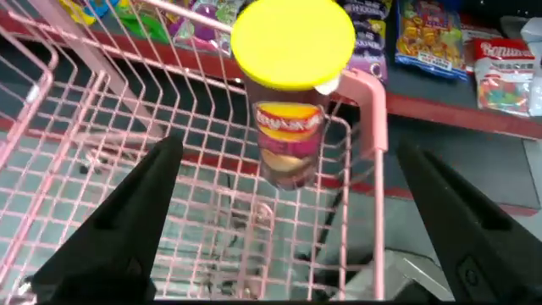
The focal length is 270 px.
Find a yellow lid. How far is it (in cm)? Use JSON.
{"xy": [292, 34], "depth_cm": 15.8}
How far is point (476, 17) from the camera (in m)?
0.678
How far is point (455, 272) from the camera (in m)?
0.090
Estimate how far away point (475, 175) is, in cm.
99.8
